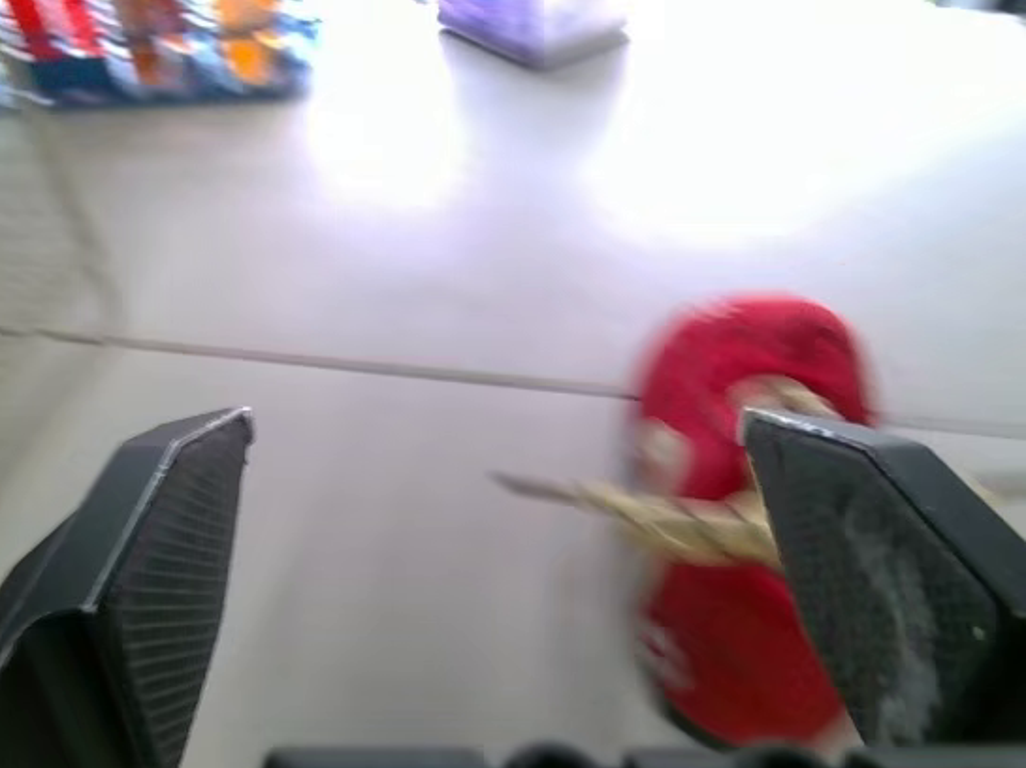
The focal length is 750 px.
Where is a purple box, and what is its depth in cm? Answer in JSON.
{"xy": [529, 4], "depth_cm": 45.2}
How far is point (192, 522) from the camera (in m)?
0.081
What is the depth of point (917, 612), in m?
0.066
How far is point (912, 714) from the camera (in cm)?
6.6
